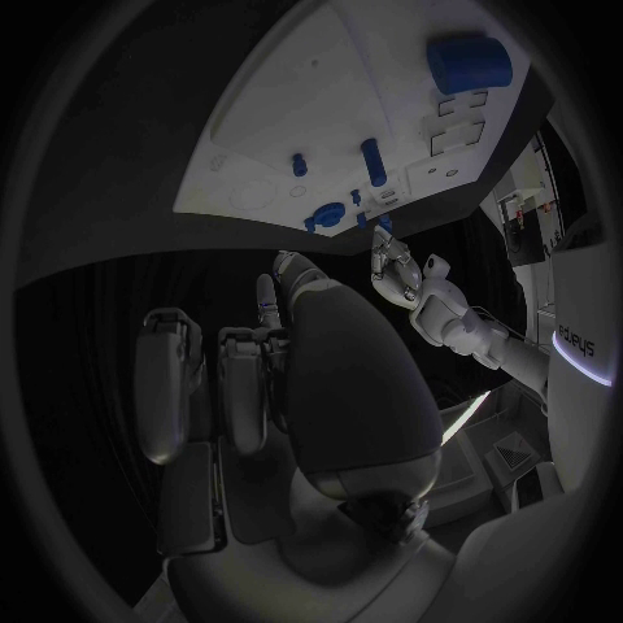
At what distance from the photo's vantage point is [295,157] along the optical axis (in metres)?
0.14

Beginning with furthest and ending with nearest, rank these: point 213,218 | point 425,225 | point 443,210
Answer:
1. point 425,225
2. point 443,210
3. point 213,218

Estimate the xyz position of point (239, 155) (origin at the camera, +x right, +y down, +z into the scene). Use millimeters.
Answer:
(-66, -119, 133)

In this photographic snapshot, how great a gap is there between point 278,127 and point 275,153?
26mm

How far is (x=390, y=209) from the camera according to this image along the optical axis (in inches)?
13.23

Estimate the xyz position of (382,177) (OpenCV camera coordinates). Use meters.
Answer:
(0.070, -0.100, 0.136)

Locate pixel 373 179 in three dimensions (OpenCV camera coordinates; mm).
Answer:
(62, -100, 141)

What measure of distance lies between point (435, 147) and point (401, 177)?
0.10 meters

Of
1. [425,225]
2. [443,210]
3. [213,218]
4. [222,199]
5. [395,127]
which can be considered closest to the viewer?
[395,127]

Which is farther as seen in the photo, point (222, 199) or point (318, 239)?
point (318, 239)

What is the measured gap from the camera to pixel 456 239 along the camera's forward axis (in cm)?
101.9

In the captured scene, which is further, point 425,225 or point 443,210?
point 425,225

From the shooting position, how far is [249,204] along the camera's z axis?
0.713ft

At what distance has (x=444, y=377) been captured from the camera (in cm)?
91.7

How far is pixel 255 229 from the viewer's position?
302 millimetres

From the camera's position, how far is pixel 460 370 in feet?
3.00

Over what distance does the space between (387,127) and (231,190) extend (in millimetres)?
177

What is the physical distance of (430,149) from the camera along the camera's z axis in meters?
0.14

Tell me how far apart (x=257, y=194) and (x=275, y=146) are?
0.290 ft

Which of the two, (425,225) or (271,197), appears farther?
(425,225)

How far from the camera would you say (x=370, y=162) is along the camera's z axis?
0.14 m

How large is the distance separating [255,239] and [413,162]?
0.31m
